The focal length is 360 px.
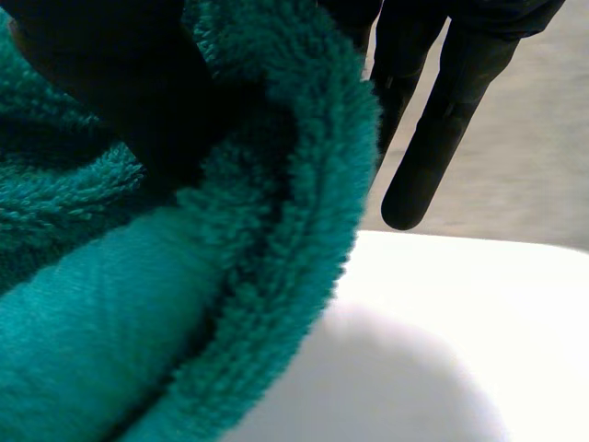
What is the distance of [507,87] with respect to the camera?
1.468ft

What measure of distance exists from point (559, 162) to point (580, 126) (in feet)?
0.157

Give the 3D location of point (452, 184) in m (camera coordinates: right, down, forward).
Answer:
(0.213, -0.044, 0.479)

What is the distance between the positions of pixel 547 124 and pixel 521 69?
76 millimetres

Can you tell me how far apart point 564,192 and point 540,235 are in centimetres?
6.1

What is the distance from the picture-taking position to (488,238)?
48.7 centimetres

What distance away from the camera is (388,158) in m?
0.485

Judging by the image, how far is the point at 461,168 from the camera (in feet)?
1.555

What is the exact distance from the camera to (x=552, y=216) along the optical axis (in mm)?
471

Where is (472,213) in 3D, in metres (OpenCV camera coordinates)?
(0.243, -0.006, 0.483)

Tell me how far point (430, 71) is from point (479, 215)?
198 millimetres

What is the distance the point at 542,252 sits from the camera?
420 millimetres

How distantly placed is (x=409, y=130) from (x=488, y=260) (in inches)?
7.67

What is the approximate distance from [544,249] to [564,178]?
0.329 feet

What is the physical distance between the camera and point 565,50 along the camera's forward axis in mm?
432

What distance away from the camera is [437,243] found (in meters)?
0.433

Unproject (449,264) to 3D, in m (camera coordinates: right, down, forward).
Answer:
(0.151, 0.045, 0.346)

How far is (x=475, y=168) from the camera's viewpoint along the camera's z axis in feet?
1.546
